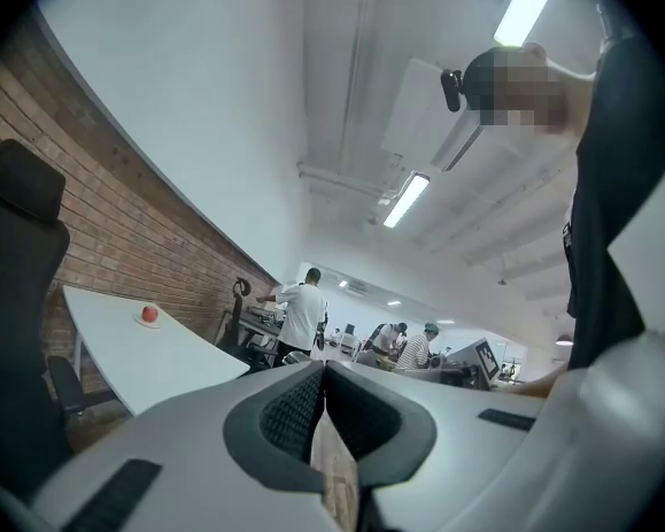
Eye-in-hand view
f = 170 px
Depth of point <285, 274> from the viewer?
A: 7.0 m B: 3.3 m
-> B
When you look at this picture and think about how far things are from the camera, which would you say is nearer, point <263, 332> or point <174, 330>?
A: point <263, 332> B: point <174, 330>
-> B
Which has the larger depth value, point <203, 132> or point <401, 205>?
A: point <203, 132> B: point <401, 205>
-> B
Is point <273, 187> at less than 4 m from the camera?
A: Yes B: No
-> A
